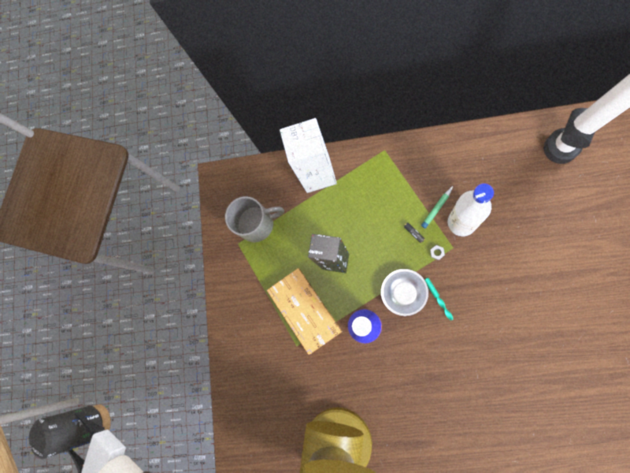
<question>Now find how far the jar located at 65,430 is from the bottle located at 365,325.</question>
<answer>505 millimetres</answer>
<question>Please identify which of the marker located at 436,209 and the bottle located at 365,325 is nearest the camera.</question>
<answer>The bottle</answer>
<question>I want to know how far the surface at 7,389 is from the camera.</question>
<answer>2073 millimetres</answer>
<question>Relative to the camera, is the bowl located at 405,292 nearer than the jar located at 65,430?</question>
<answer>No</answer>
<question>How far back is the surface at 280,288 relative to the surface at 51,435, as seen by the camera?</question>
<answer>273 millimetres</answer>
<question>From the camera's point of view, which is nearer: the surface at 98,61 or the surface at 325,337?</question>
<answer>The surface at 325,337</answer>
